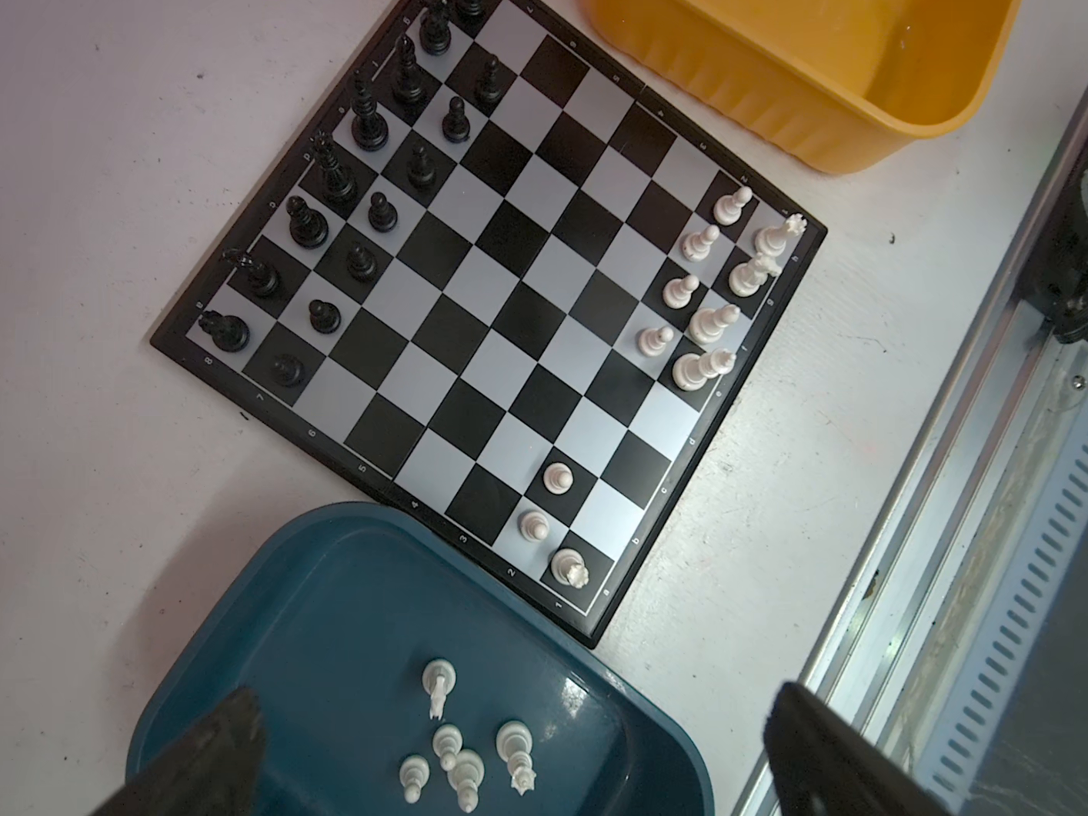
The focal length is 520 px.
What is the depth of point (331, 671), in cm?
28.1
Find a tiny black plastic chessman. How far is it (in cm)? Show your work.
Pixel: (372, 128)
Endpoints: (369, 83), (369, 151)
Span in the image = 151 - 83 = 68 px
True span ≈ 3.4 cm
Depth = focal length × true span / span in the image = 520 × 3.4 / 68 = 26.0 cm
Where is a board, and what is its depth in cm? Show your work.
Pixel: (479, 374)
Endpoints: (297, 137), (714, 431)
Span in the image = √((714 - 297)² + (431 - 137)²) = 510 px
True span ≈ 28.5 cm
Depth = focal length × true span / span in the image = 520 × 28.5 / 510 = 29.1 cm
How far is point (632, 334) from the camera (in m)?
0.302
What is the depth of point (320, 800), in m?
0.276
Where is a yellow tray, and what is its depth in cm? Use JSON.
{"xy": [854, 64], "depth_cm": 34.7}
